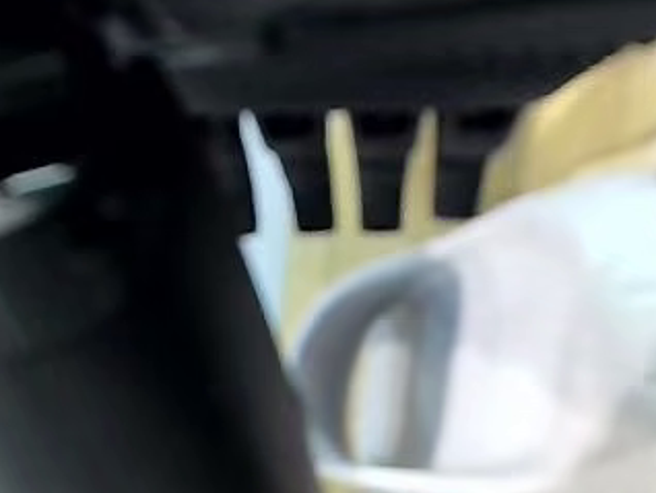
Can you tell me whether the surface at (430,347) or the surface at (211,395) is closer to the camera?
the surface at (211,395)
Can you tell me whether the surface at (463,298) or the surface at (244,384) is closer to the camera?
the surface at (244,384)
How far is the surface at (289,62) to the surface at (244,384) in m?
0.038 m
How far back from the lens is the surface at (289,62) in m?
0.066 m
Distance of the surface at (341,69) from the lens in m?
0.067 m
